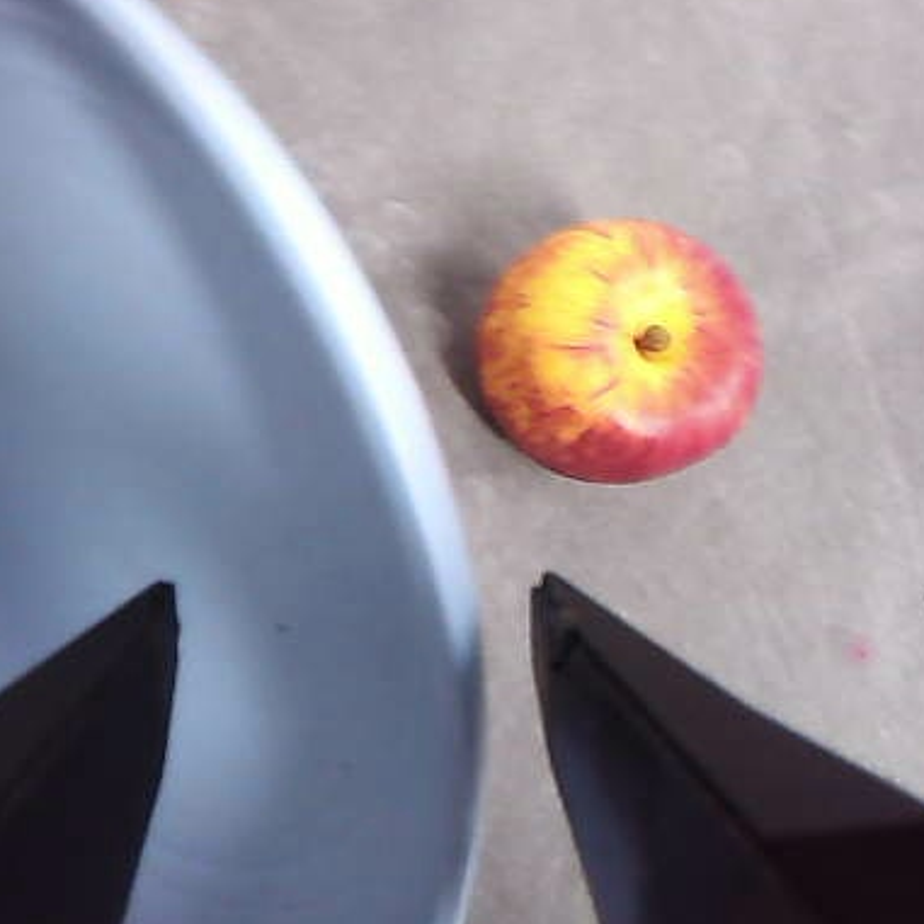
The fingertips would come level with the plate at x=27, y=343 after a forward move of 6 centimeters.
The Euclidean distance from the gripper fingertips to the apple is 18 centimeters.
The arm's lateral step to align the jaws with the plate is 5 centimeters to the left.
